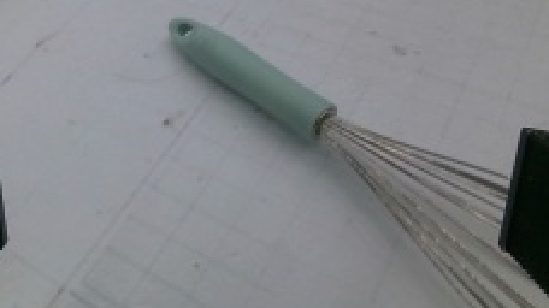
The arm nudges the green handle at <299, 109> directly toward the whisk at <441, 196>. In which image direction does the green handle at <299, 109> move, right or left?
Right
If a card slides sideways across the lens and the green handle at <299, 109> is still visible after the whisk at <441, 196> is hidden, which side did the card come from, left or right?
Right
